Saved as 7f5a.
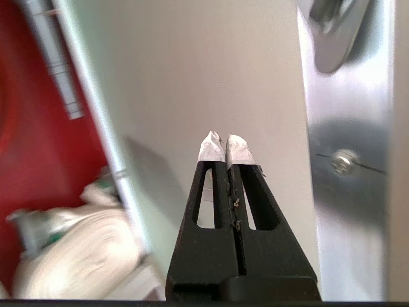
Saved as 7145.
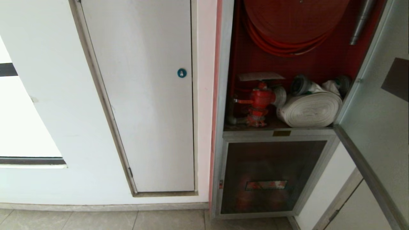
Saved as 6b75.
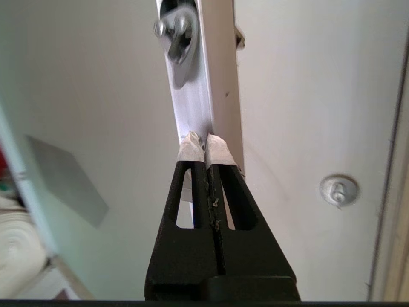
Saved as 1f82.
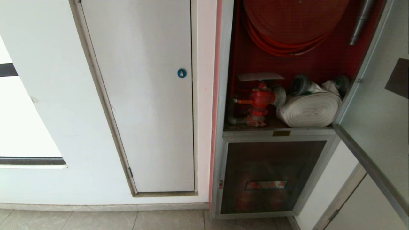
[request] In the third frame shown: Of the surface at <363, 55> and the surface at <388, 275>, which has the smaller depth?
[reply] the surface at <363, 55>
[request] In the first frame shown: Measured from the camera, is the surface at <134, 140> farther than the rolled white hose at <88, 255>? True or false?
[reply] false
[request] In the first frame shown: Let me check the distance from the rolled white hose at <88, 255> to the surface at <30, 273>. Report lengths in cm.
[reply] 12.0 cm
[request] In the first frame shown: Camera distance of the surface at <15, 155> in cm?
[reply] 58.5 cm
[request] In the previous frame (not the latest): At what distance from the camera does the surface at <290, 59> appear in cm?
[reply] 34.9 cm
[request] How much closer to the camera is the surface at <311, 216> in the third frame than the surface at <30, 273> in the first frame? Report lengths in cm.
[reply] 9.4 cm
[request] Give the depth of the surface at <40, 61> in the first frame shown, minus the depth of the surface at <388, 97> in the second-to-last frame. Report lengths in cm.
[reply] 25.0 cm
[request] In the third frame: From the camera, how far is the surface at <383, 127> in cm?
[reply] 35.4 cm
